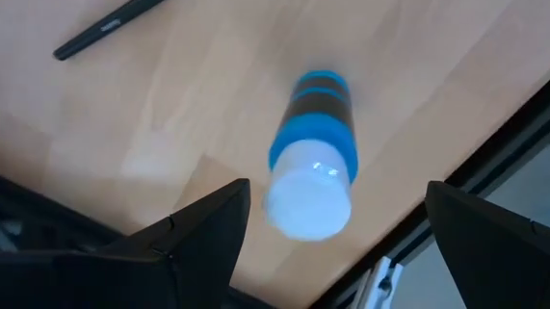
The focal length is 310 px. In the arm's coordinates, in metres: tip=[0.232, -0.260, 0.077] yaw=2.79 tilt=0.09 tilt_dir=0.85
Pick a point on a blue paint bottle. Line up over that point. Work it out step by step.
Blue paint bottle: at (313, 150)
Spot straight below the gripper: (337, 193)
Offset right in the image ≈ -0.008 m
Offset up in the image ≈ 0.018 m
Image right, in the arm's axes = (cos(yaw), sin(yaw)) = (cos(2.79), sin(2.79)) = (-0.939, 0.344)
Image up, in the arm's axes = (-sin(yaw), cos(yaw)) = (-0.344, -0.939)
Move = offset right · image right + offset up · image up = -0.008 · (-0.939, 0.344) + 0.018 · (-0.344, -0.939) = (0.001, -0.020) m
New position = tip + move = (0.232, -0.260) + (0.001, -0.020) = (0.233, -0.280) m
Distance to move = √(0.001² + (-0.020)²) = 0.02002 m
Already lined up (within 0.02 m)? 0.02002 ≥ 0.02, so no
